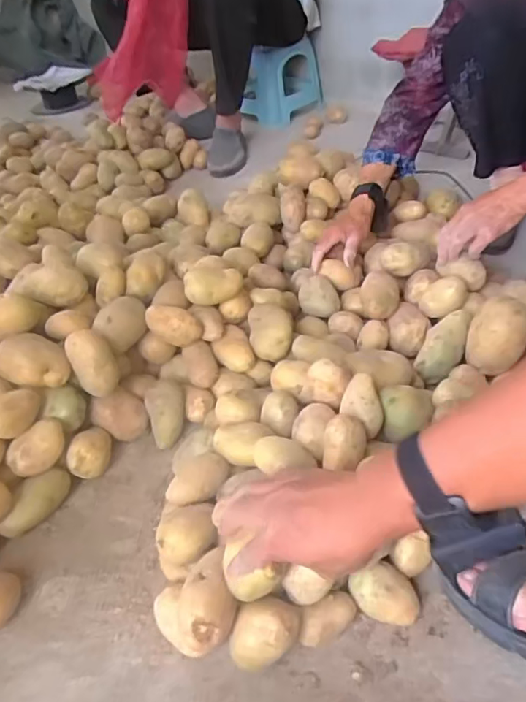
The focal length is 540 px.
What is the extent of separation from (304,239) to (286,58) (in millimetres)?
990

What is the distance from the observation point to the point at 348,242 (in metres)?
0.91

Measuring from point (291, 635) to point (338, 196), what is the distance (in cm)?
85.1

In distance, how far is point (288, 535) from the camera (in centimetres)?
43.0

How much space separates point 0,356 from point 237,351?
0.31 m

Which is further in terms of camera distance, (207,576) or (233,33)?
(233,33)

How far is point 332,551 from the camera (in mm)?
415

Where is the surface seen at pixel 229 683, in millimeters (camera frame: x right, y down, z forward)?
(-32, 315, 539)

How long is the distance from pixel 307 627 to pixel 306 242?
0.71 m

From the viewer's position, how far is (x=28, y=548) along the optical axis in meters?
0.67

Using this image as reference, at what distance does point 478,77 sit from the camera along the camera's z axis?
0.86m

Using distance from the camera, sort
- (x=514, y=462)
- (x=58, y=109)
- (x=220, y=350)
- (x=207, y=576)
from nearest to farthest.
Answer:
(x=514, y=462)
(x=207, y=576)
(x=220, y=350)
(x=58, y=109)

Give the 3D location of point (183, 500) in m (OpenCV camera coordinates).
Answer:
(-0.087, 0.164, 0.615)

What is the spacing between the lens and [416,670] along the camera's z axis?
1.744 feet

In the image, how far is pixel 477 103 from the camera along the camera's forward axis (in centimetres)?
90.6

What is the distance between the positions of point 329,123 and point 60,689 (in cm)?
162.2

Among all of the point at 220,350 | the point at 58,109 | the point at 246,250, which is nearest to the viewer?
the point at 220,350

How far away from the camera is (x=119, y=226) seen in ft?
3.48

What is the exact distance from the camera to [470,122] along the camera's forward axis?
0.95m

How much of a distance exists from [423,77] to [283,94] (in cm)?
99.2

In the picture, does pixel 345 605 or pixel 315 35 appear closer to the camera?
pixel 345 605

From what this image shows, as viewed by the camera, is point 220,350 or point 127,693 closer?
point 127,693

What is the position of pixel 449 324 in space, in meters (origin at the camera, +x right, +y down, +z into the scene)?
(0.271, -0.039, 0.784)
